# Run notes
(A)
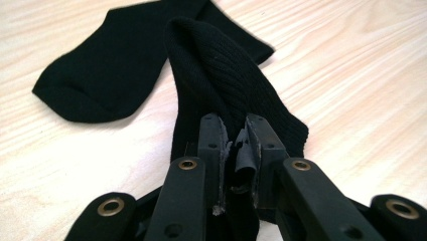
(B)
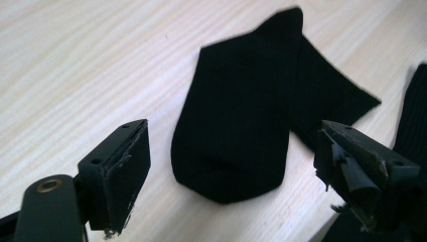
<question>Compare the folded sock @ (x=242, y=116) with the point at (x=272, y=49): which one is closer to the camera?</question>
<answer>the folded sock @ (x=242, y=116)</answer>
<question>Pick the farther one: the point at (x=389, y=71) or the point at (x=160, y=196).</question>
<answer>the point at (x=389, y=71)</answer>
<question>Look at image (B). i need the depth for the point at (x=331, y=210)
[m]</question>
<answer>0.151 m</answer>
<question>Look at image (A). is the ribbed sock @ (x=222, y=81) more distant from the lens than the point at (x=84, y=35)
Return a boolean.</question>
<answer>false</answer>
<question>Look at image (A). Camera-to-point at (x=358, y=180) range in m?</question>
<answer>0.156 m</answer>
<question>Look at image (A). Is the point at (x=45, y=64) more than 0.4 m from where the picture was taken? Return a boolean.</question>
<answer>false</answer>
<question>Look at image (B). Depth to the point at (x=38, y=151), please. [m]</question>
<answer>0.152 m</answer>
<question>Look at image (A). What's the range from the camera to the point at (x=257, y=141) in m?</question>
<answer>0.082 m</answer>
